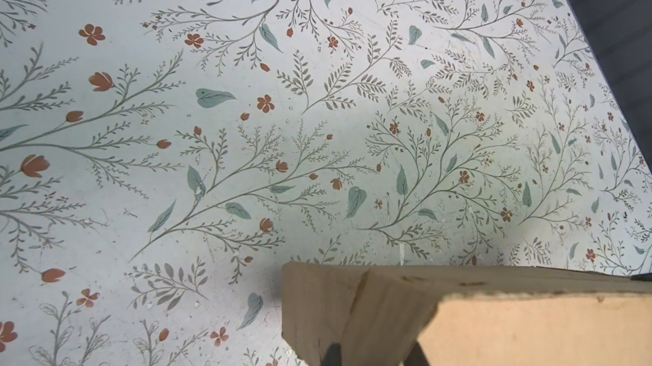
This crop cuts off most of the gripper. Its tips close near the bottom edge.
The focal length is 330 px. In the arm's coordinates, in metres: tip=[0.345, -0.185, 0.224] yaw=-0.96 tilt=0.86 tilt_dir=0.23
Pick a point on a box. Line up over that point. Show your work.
Box: pixel (536, 351)
Where the gripper would land: (347, 352)
Offset right in the image ≈ 0.083 m
Offset up in the image ≈ -0.005 m
Image right, in the arm's axes = (cos(yaw), sin(yaw)) = (cos(-0.96), sin(-0.96)) = (0.574, -0.819)
Image up, in the arm's axes = (-sin(yaw), cos(yaw)) = (0.819, 0.574)
Move = offset right × image right + offset up × image up = 0.083 × (0.574, -0.819) + (-0.005) × (0.819, 0.574) = (0.044, -0.071) m
New position = tip + move = (0.345, -0.185) + (0.044, -0.071) = (0.389, -0.256) m
Length of the move = √(0.044² + (-0.071)²) = 0.084 m
Already lined up (within 0.02 m)? 0.084 ≥ 0.02, so no
